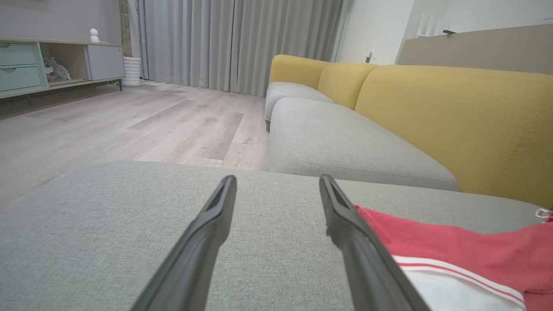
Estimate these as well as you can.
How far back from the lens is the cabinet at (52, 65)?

Approximately 66.5 in.

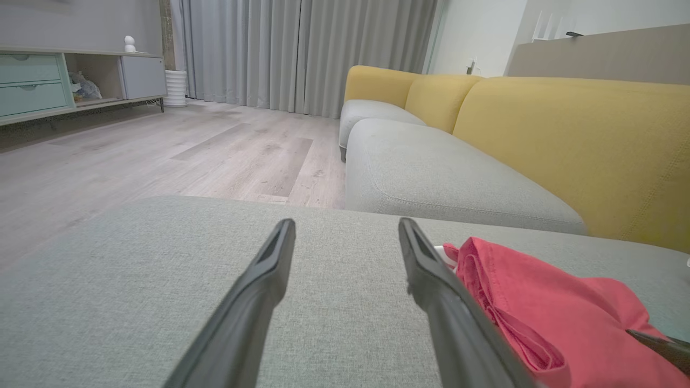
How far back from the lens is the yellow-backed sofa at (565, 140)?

Approximately 30.4 in.

